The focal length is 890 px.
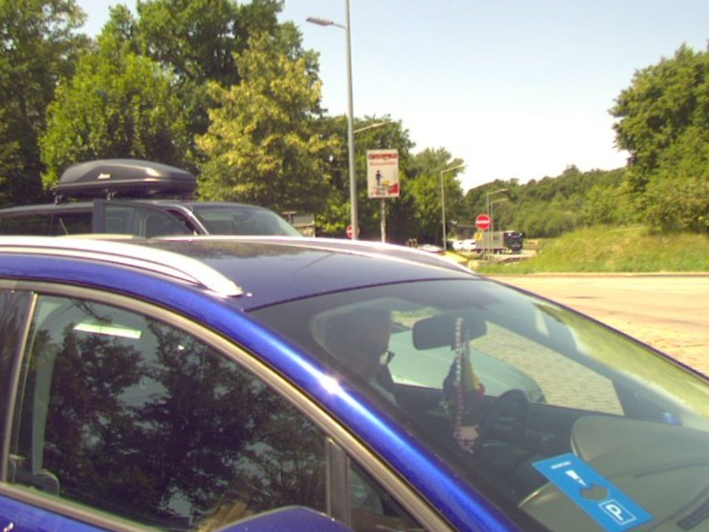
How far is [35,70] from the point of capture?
47.8 metres

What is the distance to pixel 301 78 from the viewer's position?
2453 centimetres

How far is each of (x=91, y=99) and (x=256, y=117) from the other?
42.5 ft

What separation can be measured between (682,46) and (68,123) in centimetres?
3418

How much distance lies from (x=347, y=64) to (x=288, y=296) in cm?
2547

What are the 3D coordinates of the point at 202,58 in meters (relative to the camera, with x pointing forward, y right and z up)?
(68.91, -12.14, 15.99)

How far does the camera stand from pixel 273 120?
2430cm

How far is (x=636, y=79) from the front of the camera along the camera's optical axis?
54.1 m

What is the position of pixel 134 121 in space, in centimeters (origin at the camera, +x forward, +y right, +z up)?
(3350, -857, 547)

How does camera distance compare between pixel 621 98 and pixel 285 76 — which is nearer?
pixel 285 76

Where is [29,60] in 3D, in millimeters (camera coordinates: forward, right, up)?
(46975, -18079, 11138)

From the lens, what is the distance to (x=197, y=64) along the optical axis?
6997 cm

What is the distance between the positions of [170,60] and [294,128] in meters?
49.8

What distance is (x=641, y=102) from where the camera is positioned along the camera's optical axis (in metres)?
50.3

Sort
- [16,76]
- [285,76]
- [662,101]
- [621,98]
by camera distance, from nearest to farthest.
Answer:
[285,76], [16,76], [662,101], [621,98]

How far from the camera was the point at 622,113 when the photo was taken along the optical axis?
52868 mm

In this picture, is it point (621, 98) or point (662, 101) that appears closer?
point (662, 101)

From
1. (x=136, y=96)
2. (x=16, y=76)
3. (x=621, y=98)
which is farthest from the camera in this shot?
(x=621, y=98)

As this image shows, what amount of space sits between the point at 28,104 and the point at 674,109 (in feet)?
109

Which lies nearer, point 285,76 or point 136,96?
point 285,76

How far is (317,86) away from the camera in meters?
24.2

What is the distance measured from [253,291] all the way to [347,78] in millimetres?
25368

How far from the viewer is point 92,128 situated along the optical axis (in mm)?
32871
